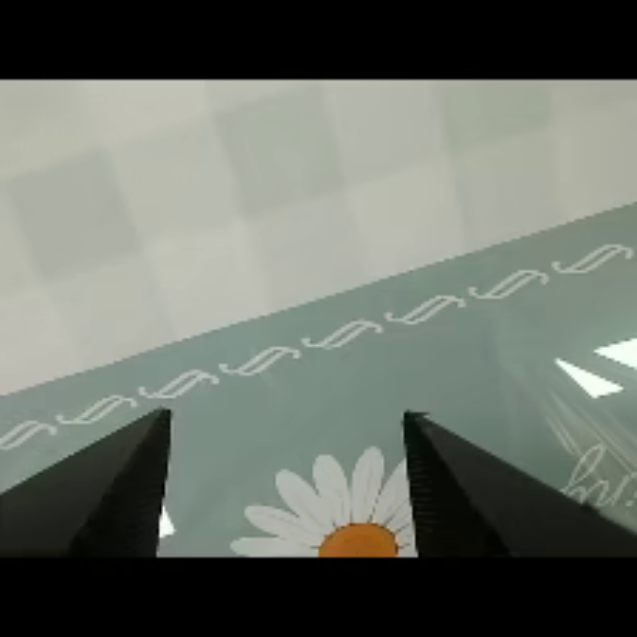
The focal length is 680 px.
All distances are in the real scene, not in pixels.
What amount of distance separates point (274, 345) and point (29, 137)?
11.4cm

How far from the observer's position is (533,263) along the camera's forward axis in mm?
266

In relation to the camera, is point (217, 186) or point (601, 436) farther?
point (601, 436)

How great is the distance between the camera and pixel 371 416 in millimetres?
288

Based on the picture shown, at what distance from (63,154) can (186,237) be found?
0.049m

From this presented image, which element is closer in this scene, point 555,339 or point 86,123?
point 86,123

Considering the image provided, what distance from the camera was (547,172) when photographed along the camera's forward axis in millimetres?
251

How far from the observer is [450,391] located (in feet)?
0.940

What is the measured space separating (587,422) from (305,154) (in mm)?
172

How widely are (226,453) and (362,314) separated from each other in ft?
0.272

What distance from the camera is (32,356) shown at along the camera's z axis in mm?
260

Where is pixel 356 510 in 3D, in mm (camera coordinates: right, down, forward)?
(27, 81, 307)

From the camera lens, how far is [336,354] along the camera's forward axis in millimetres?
274

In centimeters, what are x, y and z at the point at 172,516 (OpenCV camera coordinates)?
(-5.4, 8.2, 29.8)

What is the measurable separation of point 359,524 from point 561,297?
13.3 cm

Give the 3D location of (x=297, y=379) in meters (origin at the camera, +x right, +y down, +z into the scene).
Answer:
(0.000, 0.020, 0.276)

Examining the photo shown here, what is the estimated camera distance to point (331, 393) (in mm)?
281

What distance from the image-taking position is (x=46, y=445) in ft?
0.909

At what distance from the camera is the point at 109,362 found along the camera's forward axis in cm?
26.5

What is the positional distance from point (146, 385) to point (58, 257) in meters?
0.060
